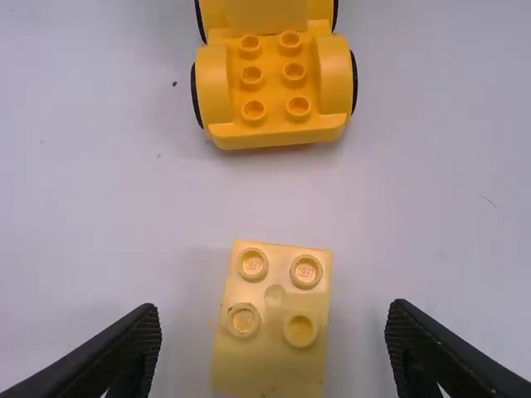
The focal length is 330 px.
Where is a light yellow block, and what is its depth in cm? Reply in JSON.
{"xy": [274, 319], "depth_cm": 9.2}
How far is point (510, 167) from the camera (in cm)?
12.8
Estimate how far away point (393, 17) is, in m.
0.159
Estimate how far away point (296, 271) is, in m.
0.096
